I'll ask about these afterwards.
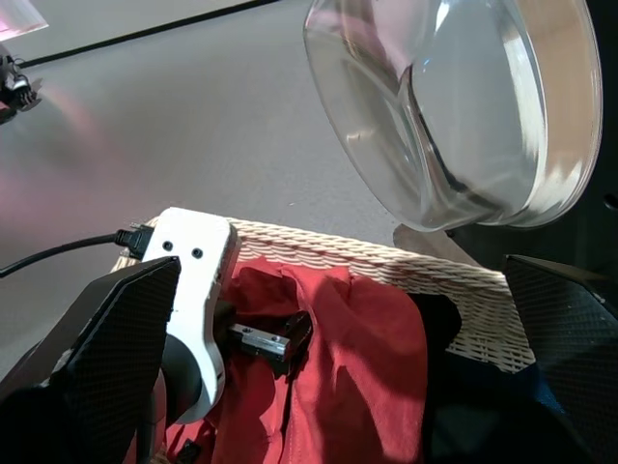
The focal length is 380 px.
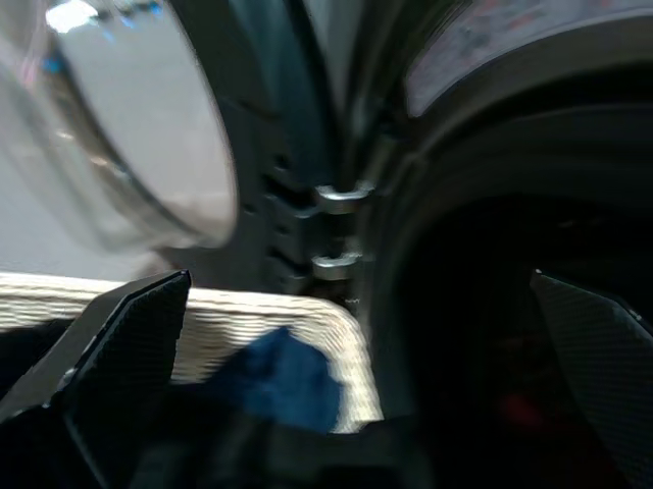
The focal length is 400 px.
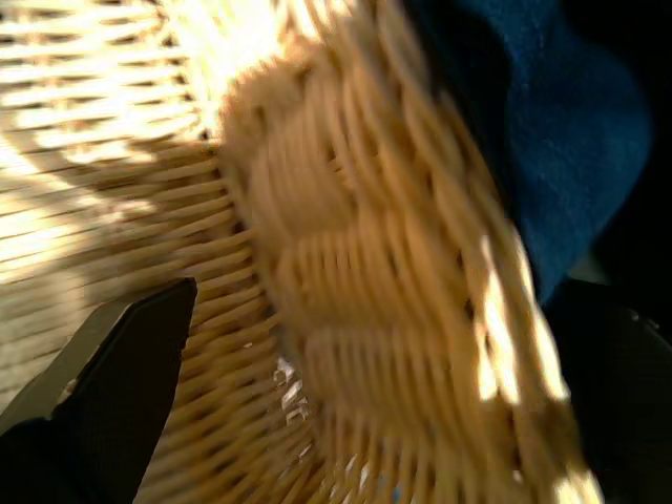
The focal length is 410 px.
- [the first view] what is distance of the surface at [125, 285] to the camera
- ~8.1 cm
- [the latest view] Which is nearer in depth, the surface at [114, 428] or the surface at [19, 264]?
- the surface at [114, 428]
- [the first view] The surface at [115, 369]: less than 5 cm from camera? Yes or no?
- no
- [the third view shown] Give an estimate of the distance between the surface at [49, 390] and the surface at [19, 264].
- ~5.6 cm
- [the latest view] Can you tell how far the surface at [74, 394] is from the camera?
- ~6.5 cm
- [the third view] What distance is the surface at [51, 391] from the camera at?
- ~6.4 cm
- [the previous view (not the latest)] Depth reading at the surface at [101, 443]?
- ~6.6 cm
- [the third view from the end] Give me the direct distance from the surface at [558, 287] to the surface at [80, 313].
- ~10.1 cm
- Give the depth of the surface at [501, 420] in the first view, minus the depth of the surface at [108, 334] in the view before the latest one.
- 16.0 cm
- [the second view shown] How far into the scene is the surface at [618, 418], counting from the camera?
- ~7.7 cm
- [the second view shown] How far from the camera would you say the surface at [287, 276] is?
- ~28.8 cm
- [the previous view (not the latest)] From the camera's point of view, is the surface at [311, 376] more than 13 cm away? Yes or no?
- yes
